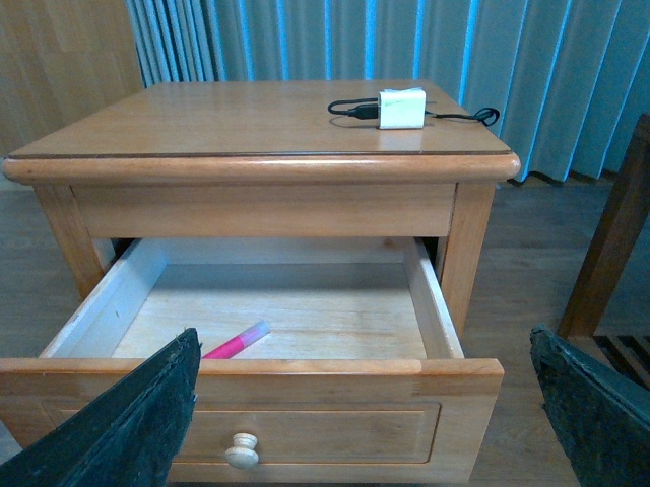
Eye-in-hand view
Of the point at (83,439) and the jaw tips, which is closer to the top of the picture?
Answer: the jaw tips
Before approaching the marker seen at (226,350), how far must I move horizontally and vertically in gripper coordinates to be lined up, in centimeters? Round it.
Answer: left by 11 cm; down by 24 cm
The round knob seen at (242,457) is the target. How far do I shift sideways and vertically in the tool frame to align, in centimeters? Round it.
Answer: left by 7 cm; down by 21 cm
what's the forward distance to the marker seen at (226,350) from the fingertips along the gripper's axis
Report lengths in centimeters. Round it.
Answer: 24 cm
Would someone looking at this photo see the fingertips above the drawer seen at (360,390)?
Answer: yep
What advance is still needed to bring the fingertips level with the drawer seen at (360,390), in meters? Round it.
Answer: 0.12 m
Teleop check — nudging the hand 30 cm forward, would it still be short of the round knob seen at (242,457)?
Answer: nope
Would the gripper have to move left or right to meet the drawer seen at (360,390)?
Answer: right
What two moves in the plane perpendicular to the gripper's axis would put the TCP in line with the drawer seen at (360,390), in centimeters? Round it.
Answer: right by 2 cm; down by 16 cm
